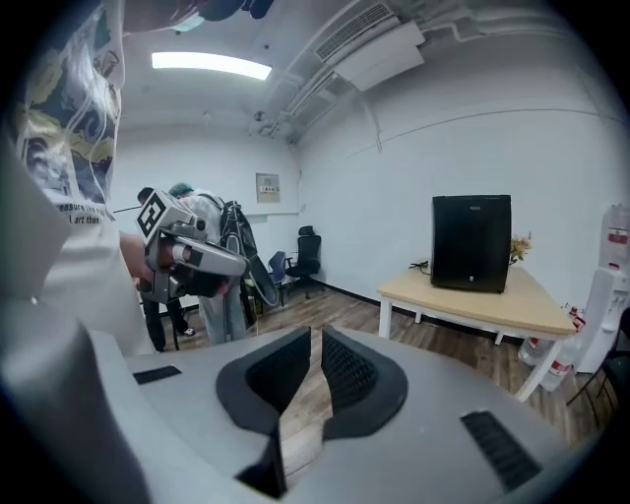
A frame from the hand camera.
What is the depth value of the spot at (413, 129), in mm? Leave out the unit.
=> 1175
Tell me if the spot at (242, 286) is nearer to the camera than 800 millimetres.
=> No
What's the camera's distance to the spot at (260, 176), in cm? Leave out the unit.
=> 245.8
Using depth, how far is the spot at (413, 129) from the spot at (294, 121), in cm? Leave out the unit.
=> 206.6
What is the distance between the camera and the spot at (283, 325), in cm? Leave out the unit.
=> 168.1
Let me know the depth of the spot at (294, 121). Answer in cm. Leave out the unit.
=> 219.2
